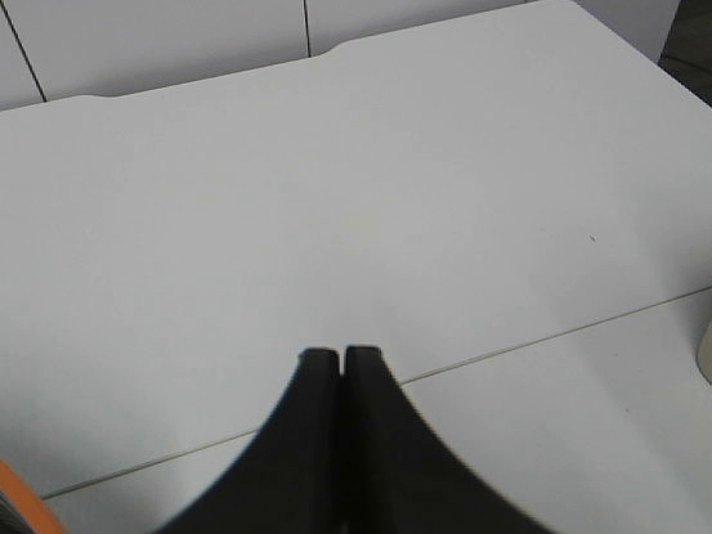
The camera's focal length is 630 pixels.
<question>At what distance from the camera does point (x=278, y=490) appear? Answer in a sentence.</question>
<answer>From where the picture was taken, point (x=278, y=490) is about 2.9 in away.</answer>
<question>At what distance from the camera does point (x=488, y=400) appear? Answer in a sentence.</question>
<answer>From where the picture was taken, point (x=488, y=400) is about 22.9 in away.</answer>
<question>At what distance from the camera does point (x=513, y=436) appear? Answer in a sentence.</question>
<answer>From where the picture was taken, point (x=513, y=436) is about 22.1 in away.</answer>
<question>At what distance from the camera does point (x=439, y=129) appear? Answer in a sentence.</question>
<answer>From where the picture was taken, point (x=439, y=129) is about 33.3 in away.</answer>
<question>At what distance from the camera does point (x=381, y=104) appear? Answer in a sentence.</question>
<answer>From where the picture was taken, point (x=381, y=104) is about 34.9 in away.</answer>
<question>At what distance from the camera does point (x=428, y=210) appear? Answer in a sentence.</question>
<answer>From where the picture was taken, point (x=428, y=210) is about 29.3 in away.</answer>
